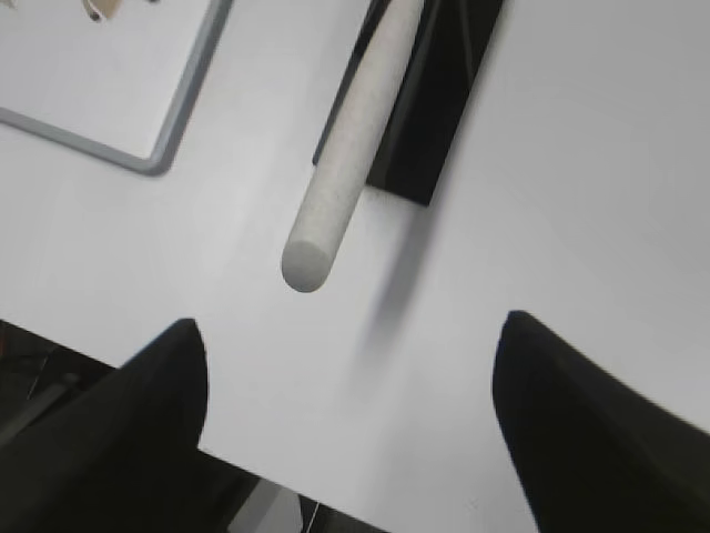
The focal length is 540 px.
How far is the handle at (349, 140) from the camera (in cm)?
20.2
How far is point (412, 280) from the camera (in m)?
0.340
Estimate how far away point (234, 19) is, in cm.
35.5
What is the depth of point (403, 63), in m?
0.204
